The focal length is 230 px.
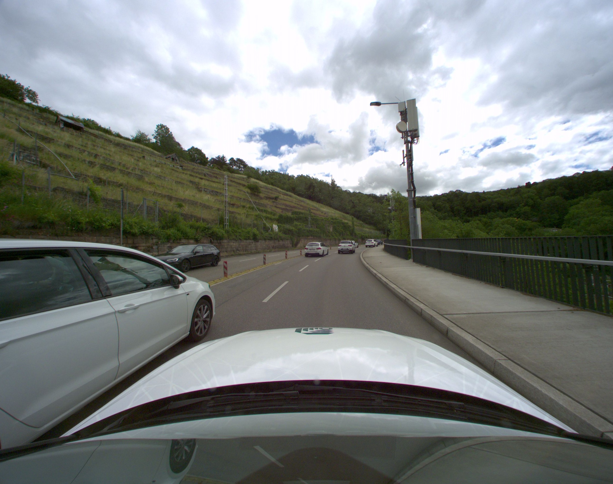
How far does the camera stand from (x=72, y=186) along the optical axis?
15593mm

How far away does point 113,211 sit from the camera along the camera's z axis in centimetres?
1365

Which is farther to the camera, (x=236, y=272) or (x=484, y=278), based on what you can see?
(x=236, y=272)

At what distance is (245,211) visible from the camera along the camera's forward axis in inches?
1566

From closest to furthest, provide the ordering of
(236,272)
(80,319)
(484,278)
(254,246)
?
(80,319), (484,278), (236,272), (254,246)

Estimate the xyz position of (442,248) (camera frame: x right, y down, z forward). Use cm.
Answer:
(518, 31, 901)

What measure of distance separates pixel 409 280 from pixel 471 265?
1.95 m

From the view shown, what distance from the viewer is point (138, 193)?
2410 cm

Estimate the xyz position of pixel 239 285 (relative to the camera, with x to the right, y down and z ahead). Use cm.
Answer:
(-255, 157, 821)

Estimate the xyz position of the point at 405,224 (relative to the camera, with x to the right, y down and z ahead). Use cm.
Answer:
(1085, -181, 2628)

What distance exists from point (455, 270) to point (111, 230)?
1688cm

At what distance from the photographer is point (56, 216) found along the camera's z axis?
32.6ft

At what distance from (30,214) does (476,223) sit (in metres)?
83.8

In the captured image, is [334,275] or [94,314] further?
[334,275]

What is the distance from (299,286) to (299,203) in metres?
67.0

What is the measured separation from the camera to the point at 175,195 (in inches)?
1106

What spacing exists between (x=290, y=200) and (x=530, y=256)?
2743 inches

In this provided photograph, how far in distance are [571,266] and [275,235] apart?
33.3 meters

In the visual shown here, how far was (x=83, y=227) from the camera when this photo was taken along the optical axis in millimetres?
10826

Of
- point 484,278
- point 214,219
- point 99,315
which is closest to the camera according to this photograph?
point 99,315

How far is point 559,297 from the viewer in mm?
4565

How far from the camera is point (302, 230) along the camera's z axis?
45.8 m

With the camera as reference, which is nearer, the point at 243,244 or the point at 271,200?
the point at 243,244
